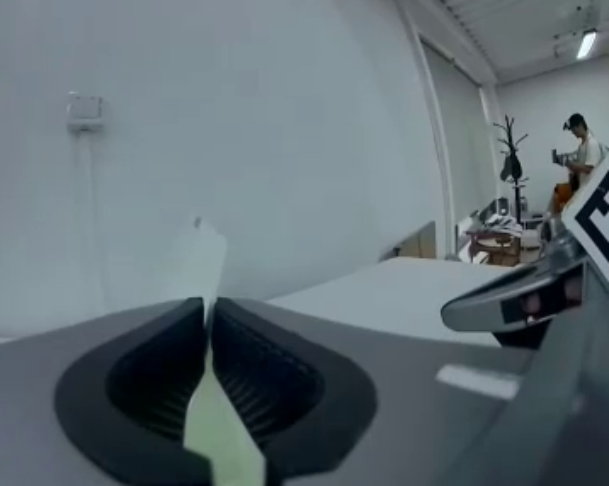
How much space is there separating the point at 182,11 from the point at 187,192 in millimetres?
542

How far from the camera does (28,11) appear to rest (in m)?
0.191

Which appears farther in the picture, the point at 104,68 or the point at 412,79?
the point at 412,79

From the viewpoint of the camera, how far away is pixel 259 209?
2.344 feet

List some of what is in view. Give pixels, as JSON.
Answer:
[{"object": "cover", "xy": [203, 257]}]

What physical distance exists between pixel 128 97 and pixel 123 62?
0.330 ft

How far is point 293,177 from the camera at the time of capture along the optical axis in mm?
789

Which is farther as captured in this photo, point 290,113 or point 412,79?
point 412,79

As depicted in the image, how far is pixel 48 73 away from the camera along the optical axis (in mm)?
284

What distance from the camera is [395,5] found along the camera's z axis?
1447mm

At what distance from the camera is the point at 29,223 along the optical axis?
330mm

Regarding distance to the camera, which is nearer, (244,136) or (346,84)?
(244,136)

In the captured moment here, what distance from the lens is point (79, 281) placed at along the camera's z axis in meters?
0.422

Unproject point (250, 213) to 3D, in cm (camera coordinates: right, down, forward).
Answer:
(-14.4, -7.9, 69.7)

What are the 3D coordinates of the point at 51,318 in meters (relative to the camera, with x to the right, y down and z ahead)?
(-0.513, 0.209, 0.388)

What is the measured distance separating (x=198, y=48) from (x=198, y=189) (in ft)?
1.333

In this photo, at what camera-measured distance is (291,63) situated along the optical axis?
0.753 meters

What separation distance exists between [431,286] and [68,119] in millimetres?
927
